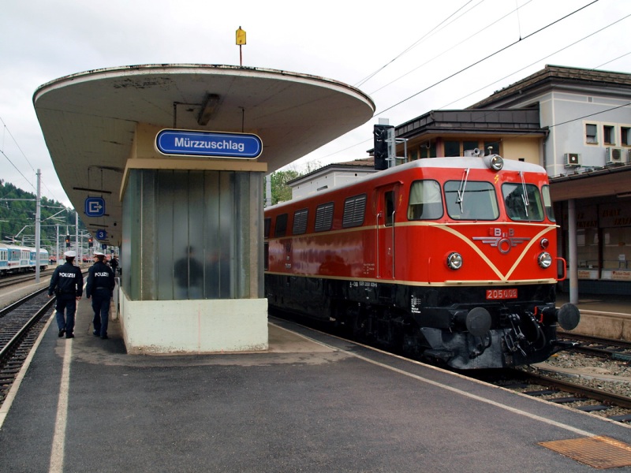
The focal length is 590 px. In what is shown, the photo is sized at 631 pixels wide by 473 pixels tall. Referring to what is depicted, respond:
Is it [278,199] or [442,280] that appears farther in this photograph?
[278,199]

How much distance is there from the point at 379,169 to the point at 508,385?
646 centimetres

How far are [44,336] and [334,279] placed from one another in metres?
5.66

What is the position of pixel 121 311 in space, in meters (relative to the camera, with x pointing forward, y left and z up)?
(12.11, 3.99, -1.55)

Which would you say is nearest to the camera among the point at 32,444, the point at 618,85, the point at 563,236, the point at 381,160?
the point at 32,444

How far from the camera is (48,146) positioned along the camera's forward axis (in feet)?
36.0

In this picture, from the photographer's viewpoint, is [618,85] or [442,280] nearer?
[442,280]

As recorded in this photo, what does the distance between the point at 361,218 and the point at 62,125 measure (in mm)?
5185

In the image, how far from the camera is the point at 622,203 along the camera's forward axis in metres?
18.6

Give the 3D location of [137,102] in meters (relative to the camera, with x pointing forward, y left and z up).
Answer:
(8.21, 2.49, 1.87)

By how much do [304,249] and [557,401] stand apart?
23.3 feet

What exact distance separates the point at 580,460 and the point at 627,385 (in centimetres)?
491

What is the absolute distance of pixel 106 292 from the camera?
1126cm

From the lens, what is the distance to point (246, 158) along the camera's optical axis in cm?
884

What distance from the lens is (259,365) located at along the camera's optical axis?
8258mm

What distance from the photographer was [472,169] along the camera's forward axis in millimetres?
9109

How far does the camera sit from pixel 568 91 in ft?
87.0

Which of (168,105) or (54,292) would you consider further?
(54,292)

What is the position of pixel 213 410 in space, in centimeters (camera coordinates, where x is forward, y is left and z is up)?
(598, 104, -177)

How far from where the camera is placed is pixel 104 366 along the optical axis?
8117 mm

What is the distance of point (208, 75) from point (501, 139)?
70.6 feet

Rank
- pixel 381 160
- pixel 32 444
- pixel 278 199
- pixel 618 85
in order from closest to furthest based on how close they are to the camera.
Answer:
pixel 32 444 → pixel 381 160 → pixel 618 85 → pixel 278 199

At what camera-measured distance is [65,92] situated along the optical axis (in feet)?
25.2
